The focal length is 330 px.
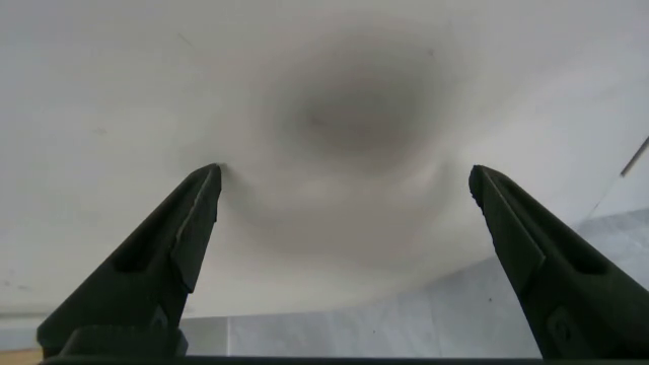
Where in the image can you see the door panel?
[335,112]

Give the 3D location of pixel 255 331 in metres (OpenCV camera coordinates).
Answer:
(-0.177, 0.390, 0.871)

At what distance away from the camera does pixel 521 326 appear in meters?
0.599

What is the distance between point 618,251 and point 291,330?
0.676 metres

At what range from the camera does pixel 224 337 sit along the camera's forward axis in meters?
0.862

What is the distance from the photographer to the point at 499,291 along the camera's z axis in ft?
2.064

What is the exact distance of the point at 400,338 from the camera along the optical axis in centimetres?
70.1

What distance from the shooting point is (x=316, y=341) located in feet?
2.589

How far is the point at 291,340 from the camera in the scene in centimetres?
81.8

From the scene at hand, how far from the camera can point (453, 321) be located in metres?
0.656

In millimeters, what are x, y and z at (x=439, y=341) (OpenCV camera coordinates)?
(232, 317, 661)

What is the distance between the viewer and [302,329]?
80.7 centimetres
